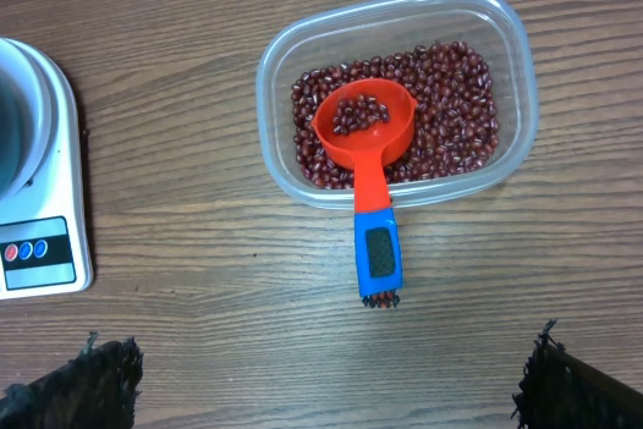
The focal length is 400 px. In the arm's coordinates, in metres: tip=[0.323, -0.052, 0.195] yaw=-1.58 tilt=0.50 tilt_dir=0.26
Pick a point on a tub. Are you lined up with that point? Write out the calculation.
Tub: at (517, 110)
Going straight down, the gripper lands at: (367, 299)
Error right in the picture ≈ 0.082 m
Error up in the picture ≈ 0.103 m
Picture right, in the arm's axes = (cos(yaw), sin(yaw)) = (cos(-1.58), sin(-1.58)) = (-0.009, -1.000)
Picture up, in the arm's axes = (-sin(yaw), cos(yaw)) = (1.000, -0.009)
Move = error right × picture right + error up × picture up = 0.082 × (-0.009, -1.000) + 0.103 × (1.000, -0.009) = (0.102, -0.083) m
New position = tip + move = (0.323, -0.052) + (0.102, -0.083) = (0.425, -0.135) m
Length of the move = √(0.102² + (-0.083)²) = 0.132 m
Lined up (within 0.02 m)? 0.132 ≥ 0.02, so no
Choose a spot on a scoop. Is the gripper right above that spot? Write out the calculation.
Scoop: at (364, 122)
Going straight down, the gripper lands at: (367, 299)
Error right in the picture ≈ -0.007 m
Error up in the picture ≈ 0.110 m
Picture right, in the arm's axes = (cos(yaw), sin(yaw)) = (cos(-1.58), sin(-1.58)) = (-0.009, -1.000)
Picture up, in the arm's axes = (-sin(yaw), cos(yaw)) = (1.000, -0.009)
Move = error right × picture right + error up × picture up = -0.007 × (-0.009, -1.000) + 0.110 × (1.000, -0.009) = (0.110, 0.006) m
New position = tip + move = (0.323, -0.052) + (0.110, 0.006) = (0.433, -0.046) m
Length of the move = √(0.110² + 0.006²) = 0.110 m
Lined up (within 0.02 m)? 0.110 ≥ 0.02, so no
